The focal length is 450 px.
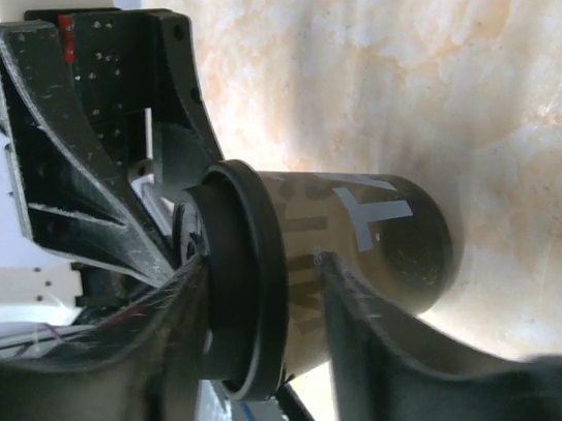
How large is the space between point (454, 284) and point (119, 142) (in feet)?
0.585

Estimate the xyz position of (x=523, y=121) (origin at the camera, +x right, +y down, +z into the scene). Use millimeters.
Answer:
(86, -32, 157)

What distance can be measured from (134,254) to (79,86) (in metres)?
0.082

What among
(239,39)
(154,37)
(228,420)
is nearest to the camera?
(154,37)

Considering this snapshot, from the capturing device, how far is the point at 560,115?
0.145 metres

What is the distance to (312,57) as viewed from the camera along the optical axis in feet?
0.904

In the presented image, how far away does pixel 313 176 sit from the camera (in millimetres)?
176

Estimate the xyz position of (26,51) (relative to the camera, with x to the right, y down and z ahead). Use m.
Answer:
(-0.096, -0.060, 0.167)

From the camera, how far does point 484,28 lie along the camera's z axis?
165mm

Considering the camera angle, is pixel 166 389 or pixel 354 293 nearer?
pixel 166 389

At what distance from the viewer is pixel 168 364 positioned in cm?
7.9

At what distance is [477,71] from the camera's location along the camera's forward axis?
17.1 cm

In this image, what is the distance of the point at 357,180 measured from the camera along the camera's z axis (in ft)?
0.608

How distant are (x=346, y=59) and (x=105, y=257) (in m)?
0.161

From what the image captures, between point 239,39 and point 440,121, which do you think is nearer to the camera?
point 440,121

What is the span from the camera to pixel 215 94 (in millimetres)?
443

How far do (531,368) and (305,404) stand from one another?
1.110 ft

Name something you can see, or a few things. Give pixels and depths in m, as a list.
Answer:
- lid (240,280): 0.137 m
